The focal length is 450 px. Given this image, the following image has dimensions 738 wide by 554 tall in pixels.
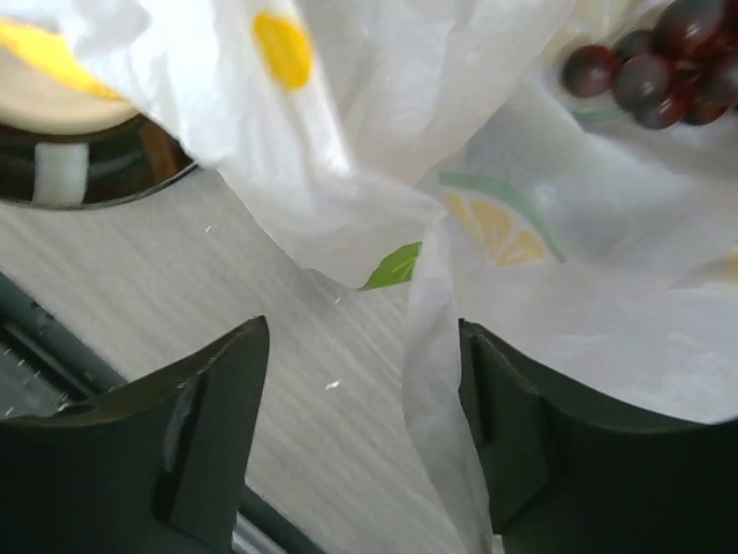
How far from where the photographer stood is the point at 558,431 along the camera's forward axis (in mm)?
71

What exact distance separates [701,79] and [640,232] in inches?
2.81

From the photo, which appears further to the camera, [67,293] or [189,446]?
[67,293]

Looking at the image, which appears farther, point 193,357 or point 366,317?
point 366,317

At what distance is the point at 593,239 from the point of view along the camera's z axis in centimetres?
22.3

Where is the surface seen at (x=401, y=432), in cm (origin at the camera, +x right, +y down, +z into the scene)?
(1.9, 9.4, 27.3)

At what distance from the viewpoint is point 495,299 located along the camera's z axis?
0.232 meters

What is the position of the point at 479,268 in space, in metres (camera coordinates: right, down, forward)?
(0.055, -0.004, 0.228)

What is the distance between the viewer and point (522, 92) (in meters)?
0.197

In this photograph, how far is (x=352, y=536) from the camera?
1.010 ft

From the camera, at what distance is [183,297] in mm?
246

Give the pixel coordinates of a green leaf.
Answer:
(394, 267)

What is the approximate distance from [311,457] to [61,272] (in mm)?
180

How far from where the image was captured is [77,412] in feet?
0.233

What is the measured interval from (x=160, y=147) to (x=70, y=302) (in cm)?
11.8

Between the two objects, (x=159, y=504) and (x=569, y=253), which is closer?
(x=159, y=504)

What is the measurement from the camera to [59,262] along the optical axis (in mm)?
242
